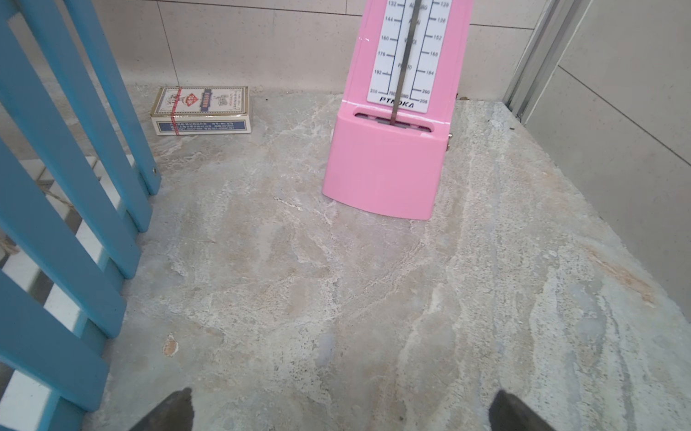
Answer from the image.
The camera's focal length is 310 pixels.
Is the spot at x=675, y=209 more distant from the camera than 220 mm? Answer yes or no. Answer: yes
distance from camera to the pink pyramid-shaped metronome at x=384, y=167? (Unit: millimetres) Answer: about 227 mm
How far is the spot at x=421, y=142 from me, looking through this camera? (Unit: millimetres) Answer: about 213 mm
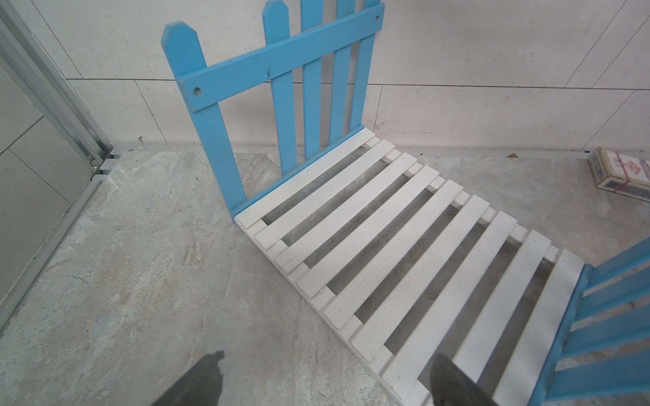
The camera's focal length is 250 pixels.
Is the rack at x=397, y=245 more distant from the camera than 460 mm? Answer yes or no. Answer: no
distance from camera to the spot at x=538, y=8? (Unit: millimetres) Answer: about 262 mm
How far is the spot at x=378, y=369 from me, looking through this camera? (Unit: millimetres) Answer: about 184 mm
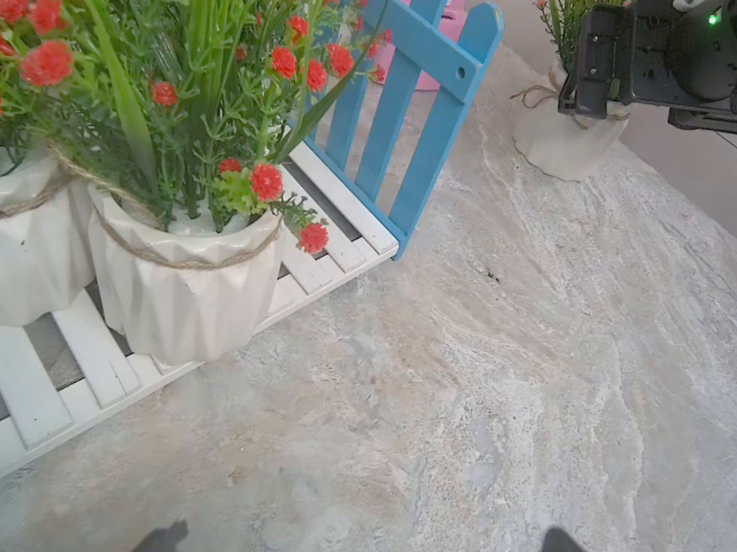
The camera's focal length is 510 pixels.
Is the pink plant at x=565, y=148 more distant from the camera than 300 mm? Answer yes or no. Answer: yes
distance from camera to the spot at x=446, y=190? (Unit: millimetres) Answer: about 415 mm
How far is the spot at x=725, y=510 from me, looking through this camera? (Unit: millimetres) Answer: about 313 mm
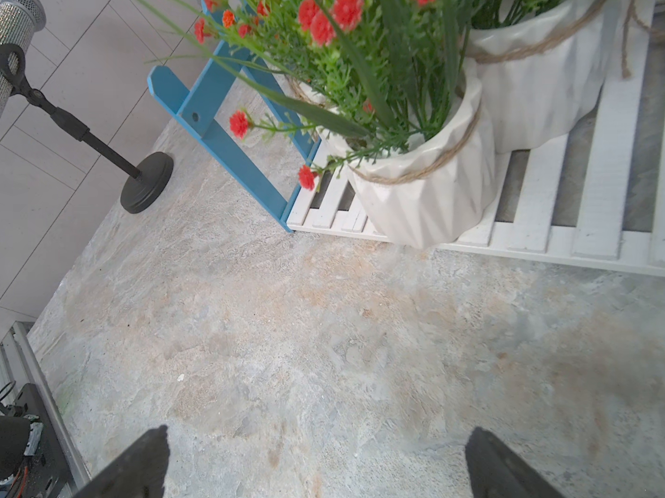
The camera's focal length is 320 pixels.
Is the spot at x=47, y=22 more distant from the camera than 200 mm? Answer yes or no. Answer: yes
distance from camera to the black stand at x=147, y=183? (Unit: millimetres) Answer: about 542 mm
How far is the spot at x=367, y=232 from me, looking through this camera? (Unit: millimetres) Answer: about 266 mm
